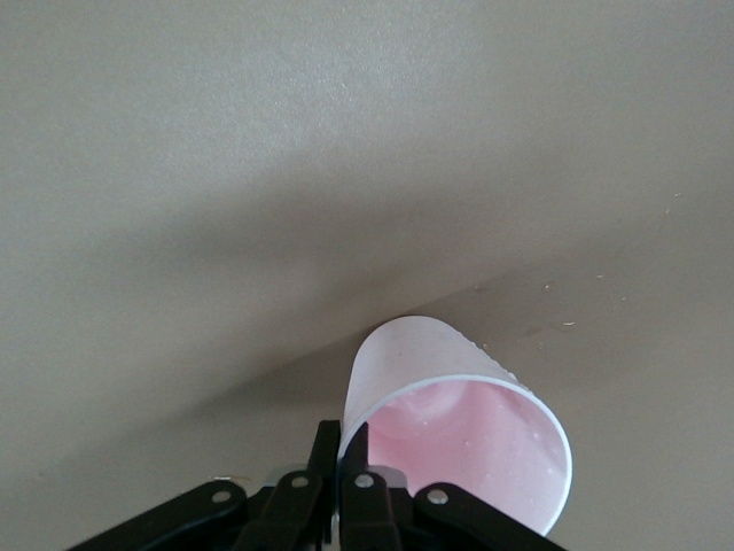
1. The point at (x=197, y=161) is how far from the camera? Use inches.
It's roughly 7.1 inches from the lens.
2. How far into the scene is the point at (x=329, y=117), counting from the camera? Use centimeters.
Maybe 18.2 centimeters.
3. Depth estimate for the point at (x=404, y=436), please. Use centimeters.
Roughly 20.9 centimeters.
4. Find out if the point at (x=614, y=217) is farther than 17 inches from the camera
No
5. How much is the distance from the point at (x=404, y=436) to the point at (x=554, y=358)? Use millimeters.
Straight line: 87 millimeters.
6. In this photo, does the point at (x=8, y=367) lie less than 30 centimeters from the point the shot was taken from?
Yes
